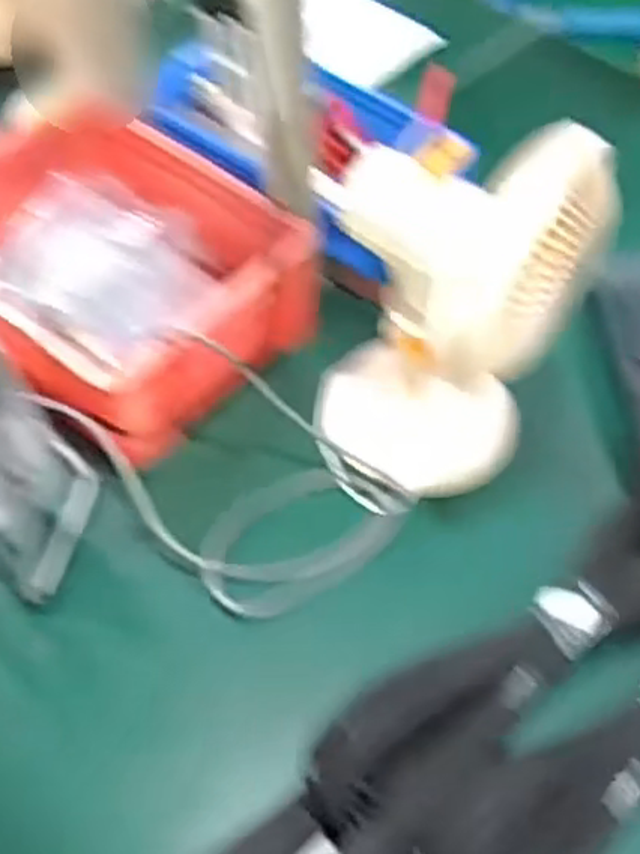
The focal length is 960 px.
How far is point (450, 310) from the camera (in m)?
0.723
